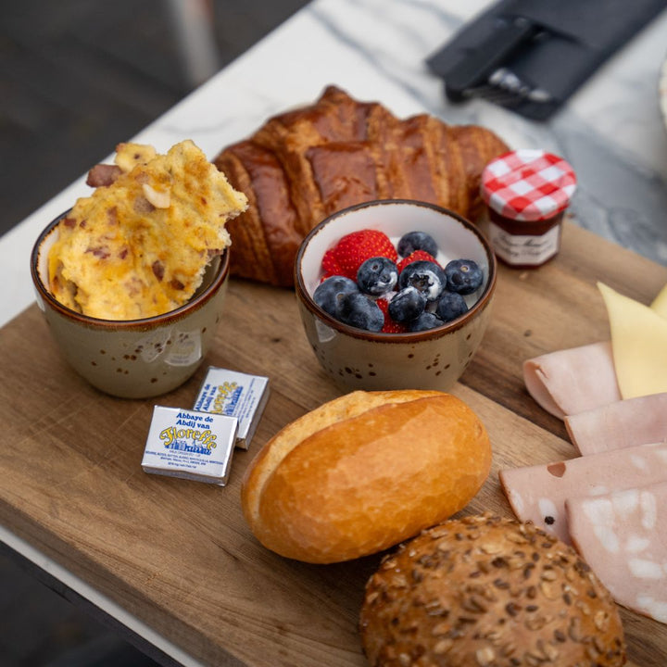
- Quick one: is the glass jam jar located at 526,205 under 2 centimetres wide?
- no
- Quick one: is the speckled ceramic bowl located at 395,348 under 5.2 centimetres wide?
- no
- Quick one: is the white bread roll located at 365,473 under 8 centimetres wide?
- yes
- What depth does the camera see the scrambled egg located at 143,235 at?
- 57.0 centimetres
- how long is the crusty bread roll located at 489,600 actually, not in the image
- 9.0 centimetres
